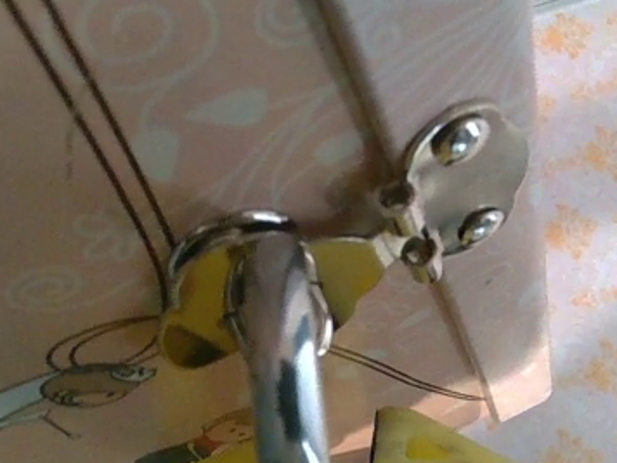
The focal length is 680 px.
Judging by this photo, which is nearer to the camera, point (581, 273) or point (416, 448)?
point (416, 448)

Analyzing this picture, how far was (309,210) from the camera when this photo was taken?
3.19 inches

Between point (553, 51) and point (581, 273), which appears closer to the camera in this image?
point (581, 273)

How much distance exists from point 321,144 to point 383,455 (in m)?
0.038

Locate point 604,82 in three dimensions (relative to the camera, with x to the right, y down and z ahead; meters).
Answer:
(0.315, -0.159, 0.710)

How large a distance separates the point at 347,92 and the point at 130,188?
25 mm

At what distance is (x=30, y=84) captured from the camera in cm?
6.2

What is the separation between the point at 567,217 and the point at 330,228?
25.87 inches

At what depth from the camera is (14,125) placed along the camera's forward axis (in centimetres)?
6.5

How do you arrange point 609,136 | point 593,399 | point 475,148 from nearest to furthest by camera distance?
1. point 475,148
2. point 593,399
3. point 609,136

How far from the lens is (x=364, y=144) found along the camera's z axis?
0.077 m

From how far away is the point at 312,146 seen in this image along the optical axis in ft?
0.248

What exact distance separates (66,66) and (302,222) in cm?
3.2

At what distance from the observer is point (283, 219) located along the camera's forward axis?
0.264 feet

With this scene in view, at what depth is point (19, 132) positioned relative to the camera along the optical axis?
6.6 centimetres

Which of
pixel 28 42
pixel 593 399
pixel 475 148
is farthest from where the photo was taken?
pixel 593 399

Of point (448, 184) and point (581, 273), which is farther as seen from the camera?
point (581, 273)

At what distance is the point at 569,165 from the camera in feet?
2.293

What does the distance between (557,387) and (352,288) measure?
62.1 cm

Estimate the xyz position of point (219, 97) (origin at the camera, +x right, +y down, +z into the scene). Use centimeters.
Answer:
(-0.9, -1.3, 6.8)

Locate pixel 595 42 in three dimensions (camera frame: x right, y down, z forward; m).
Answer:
(0.312, -0.205, 0.722)

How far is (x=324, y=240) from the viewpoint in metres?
0.082

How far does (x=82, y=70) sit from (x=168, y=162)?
14mm
